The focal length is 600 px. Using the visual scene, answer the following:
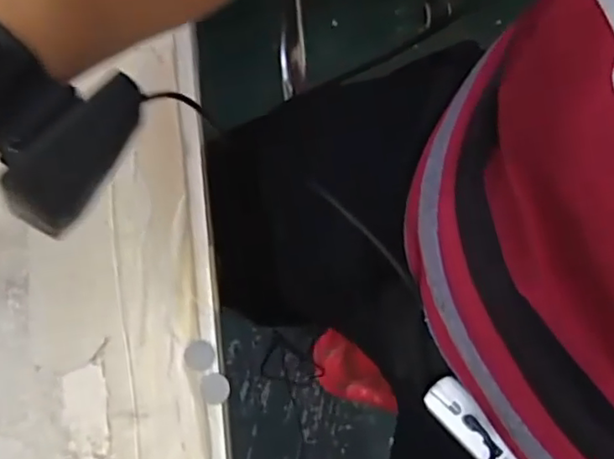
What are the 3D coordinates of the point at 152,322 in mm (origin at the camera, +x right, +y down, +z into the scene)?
(-91, 55, 352)

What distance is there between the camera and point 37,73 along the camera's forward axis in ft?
0.746

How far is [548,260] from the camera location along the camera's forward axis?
0.881 ft

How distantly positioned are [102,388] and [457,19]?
1101 millimetres

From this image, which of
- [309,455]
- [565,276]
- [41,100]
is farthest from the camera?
[309,455]

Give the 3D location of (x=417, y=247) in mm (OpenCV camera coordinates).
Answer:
(71, 12, 383)

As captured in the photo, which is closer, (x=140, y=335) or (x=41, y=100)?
(x=41, y=100)

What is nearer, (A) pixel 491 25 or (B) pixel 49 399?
(B) pixel 49 399

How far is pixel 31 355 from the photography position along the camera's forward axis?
1.139 ft

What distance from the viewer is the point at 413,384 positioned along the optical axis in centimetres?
43.3

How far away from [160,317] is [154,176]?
86 millimetres

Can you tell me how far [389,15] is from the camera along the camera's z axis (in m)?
1.234

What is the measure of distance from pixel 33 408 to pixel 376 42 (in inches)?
41.70

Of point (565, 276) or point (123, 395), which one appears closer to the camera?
point (565, 276)

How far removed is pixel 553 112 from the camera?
263 millimetres

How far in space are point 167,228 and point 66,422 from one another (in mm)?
124

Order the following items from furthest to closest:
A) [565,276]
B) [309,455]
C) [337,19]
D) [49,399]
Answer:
1. [337,19]
2. [309,455]
3. [49,399]
4. [565,276]

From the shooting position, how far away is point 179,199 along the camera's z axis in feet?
1.211

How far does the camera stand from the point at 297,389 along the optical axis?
1.074 meters

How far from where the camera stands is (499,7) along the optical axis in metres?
1.201

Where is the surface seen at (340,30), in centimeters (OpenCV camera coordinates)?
(6.8, -40.9, 122.8)

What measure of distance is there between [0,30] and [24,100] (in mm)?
25

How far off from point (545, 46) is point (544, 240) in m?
0.085
